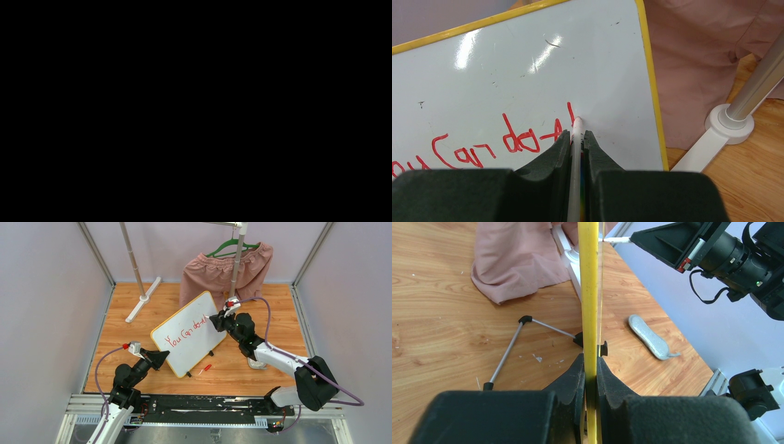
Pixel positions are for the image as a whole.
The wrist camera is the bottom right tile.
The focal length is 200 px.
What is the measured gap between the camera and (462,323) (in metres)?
0.275

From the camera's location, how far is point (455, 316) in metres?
0.275

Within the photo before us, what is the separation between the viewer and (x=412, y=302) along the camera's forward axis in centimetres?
25.2

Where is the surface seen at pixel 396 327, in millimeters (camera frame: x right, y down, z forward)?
(-224, -9, 226)

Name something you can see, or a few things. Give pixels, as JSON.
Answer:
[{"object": "wire prop", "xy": [505, 353]}]

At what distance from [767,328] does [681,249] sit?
1.898ft

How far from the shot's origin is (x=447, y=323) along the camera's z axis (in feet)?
0.863

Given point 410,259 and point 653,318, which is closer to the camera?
point 410,259

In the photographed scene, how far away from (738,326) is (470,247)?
2.703 ft

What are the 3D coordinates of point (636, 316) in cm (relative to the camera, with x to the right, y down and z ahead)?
(12.9, -5.2, 56.9)

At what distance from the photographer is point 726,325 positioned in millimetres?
717

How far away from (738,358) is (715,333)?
0.116 m

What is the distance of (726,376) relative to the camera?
2.423 feet

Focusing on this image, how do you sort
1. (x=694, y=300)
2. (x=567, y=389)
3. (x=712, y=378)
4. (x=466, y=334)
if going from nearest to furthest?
(x=567, y=389) → (x=466, y=334) → (x=712, y=378) → (x=694, y=300)

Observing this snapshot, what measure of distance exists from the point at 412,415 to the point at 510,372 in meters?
0.107

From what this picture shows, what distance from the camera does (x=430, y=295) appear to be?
0.272 m

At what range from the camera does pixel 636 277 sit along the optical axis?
835 mm

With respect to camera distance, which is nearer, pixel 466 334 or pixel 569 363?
pixel 466 334
